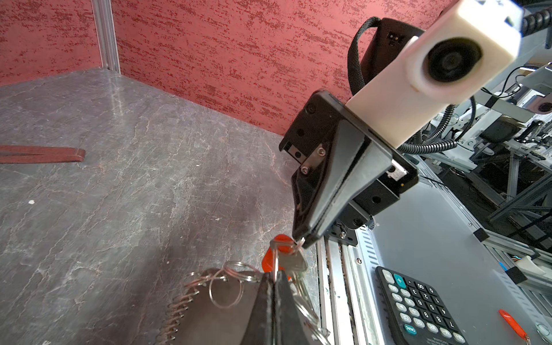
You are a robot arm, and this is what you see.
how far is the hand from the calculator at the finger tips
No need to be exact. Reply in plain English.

The distance separating the calculator from the fingertips is 13in.

